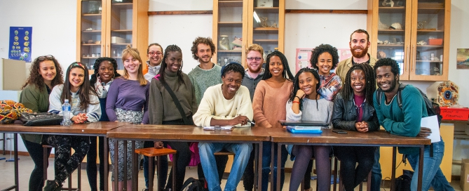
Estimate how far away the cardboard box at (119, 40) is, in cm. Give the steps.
Opposite edges: (111, 39), (125, 40)
Actual size ~ 19.8 cm
Size in the image = sqrt((125 - 111)**2 + (40 - 39)**2) = 14 px
Focal length ~ 320 px
Distance = focal length * actual size / size in the image = 320 * 19.8 / 14 = 452.6 cm
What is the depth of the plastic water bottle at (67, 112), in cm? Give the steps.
Opposite edges: (66, 99), (66, 125)
Actual size ~ 19.7 cm
Size in the image = 125 - 99 = 26 px
Distance = focal length * actual size / size in the image = 320 * 19.7 / 26 = 242.5 cm
